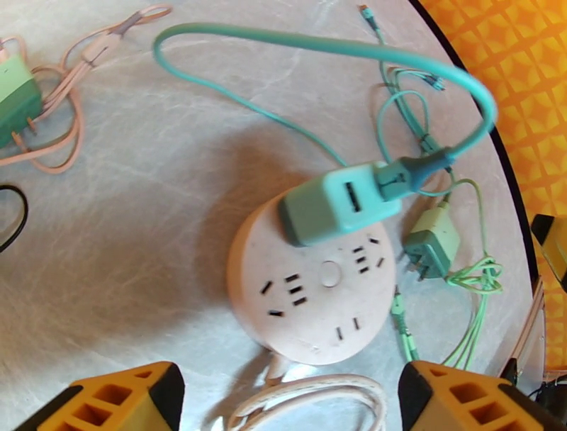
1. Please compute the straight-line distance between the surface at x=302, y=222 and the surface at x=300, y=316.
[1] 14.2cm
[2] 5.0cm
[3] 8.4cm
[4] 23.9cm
[2]
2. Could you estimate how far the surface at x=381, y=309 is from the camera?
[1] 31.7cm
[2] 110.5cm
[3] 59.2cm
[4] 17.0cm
[4]
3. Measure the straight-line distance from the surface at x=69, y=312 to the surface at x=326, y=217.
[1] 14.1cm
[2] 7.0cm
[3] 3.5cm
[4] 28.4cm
[1]
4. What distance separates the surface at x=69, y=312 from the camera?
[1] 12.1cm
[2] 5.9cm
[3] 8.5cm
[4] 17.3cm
[1]
